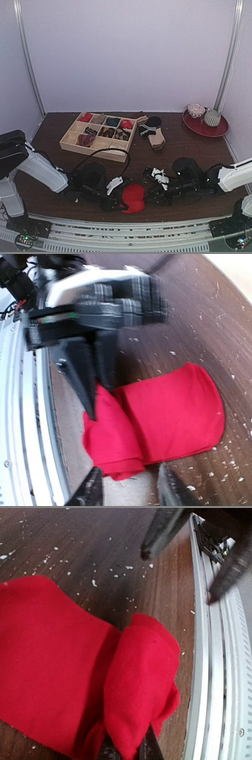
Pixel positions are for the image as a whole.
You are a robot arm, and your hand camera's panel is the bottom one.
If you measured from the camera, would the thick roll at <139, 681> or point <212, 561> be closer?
thick roll at <139, 681>
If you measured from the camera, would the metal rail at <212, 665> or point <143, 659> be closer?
point <143, 659>
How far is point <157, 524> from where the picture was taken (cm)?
7
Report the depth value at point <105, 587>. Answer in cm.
14
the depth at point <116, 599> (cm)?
14
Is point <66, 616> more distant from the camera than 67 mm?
Yes
